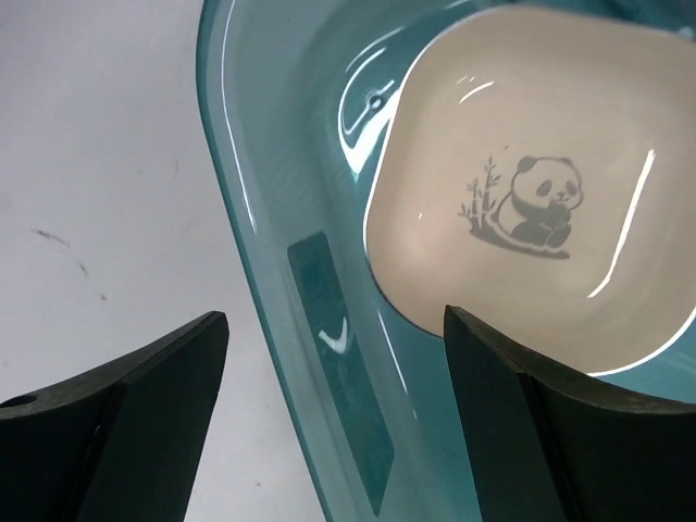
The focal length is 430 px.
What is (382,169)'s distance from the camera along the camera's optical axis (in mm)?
231

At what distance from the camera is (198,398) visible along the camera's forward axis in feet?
0.393

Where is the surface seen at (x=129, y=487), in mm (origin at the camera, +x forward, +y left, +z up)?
(83, 43, -44)

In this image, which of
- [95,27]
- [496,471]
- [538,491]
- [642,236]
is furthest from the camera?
[95,27]

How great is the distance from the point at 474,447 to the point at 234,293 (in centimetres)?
17.8

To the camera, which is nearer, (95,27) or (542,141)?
(542,141)

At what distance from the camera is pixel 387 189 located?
232 mm

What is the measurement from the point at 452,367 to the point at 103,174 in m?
0.235

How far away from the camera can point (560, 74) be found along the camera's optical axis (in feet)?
0.703

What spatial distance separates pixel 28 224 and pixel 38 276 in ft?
0.111

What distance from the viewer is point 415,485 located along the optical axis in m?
0.250

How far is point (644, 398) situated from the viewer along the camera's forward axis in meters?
0.072

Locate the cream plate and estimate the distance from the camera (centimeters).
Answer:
(533, 185), 22.2 centimeters

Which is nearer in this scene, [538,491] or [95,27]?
[538,491]

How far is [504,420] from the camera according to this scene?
9.2 centimetres

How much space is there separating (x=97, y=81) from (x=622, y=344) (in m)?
0.331

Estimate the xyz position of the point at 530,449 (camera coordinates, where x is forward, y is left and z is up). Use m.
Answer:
(0.079, -0.033, -0.034)

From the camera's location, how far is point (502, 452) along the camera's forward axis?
0.093 metres
